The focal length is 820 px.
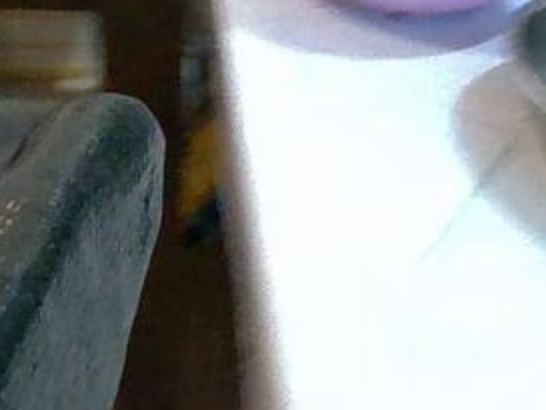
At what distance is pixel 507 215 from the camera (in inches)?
9.40

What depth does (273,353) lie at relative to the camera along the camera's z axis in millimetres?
195

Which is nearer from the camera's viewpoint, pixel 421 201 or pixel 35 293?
pixel 35 293

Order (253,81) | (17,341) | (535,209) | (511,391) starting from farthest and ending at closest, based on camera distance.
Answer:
(253,81)
(535,209)
(511,391)
(17,341)

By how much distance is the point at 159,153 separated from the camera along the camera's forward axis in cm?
9.9

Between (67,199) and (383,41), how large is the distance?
270 mm

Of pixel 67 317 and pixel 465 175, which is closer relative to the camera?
pixel 67 317

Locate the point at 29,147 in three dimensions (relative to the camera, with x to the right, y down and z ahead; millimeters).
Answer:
(-25, -6, 87)

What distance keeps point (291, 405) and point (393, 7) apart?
19.7 centimetres

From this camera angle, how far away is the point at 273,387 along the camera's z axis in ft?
0.618

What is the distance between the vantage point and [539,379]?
0.188m

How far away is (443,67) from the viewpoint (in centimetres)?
31.2

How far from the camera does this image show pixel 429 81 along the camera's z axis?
0.993 ft

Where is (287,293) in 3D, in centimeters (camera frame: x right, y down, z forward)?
(0.4, 2.2, 20.8)

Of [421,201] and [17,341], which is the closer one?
[17,341]

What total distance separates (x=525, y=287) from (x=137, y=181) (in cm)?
15.0

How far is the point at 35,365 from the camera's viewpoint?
0.066m

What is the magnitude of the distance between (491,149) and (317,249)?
0.266ft

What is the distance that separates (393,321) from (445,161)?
76 mm

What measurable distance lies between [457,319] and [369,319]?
0.022 metres

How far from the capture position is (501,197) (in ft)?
0.804

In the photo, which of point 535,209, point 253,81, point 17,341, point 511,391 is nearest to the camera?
point 17,341

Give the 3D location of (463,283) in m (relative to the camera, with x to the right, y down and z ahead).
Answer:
(0.050, 0.020, 0.214)
